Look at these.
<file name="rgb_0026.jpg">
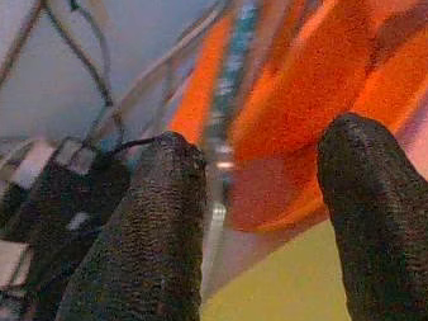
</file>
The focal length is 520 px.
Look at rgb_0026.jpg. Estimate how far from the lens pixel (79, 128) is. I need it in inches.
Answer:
22.4 inches
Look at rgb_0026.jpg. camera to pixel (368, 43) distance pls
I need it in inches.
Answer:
10.0 inches
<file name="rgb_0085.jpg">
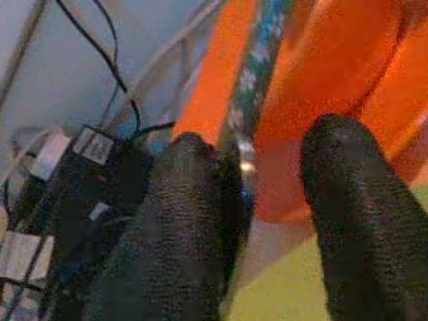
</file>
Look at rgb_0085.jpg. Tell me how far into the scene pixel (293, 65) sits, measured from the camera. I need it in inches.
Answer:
6.8 inches
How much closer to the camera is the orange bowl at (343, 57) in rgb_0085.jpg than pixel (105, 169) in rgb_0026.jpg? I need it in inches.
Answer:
12.9 inches
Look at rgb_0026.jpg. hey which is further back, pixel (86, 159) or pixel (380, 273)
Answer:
Pixel (86, 159)
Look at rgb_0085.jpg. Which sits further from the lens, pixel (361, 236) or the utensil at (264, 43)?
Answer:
The utensil at (264, 43)
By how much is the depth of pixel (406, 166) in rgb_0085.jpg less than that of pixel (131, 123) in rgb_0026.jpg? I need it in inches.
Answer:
14.1 inches
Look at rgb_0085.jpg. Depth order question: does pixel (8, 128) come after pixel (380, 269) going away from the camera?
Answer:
Yes
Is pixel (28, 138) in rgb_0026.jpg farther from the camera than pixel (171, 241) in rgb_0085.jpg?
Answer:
Yes
